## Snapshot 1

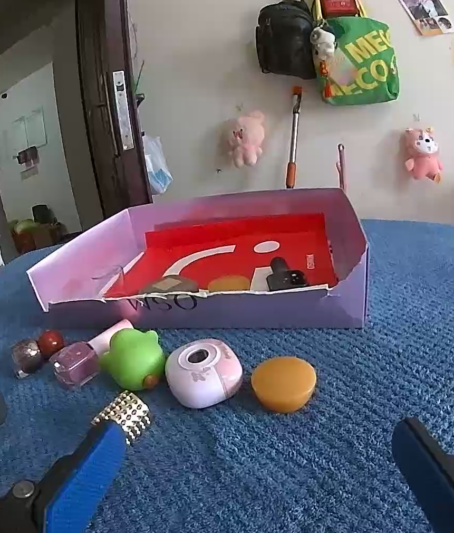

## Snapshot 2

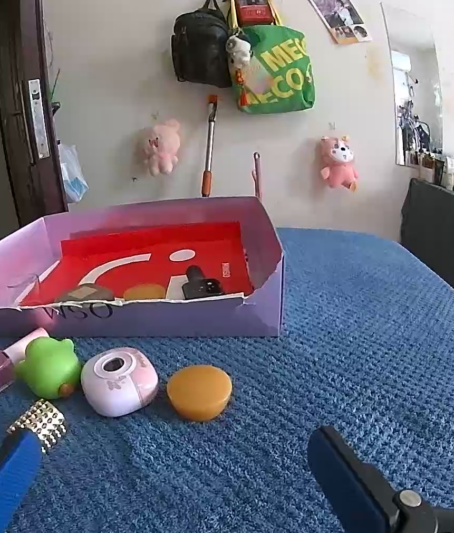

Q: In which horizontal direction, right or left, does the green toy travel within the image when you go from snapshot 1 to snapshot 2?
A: Left
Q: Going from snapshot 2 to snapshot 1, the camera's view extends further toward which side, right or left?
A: Left
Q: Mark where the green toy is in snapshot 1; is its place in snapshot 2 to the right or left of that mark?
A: Left
